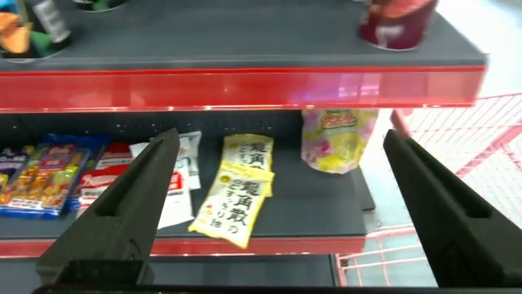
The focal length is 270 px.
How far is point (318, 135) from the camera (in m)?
0.62
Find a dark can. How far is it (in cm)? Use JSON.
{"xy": [33, 28], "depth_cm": 24.3}
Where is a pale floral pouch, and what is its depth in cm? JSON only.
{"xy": [337, 140], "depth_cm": 61.6}
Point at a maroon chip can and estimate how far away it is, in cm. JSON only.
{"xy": [395, 21], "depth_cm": 24.4}
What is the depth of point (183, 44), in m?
0.27
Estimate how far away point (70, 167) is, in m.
0.66
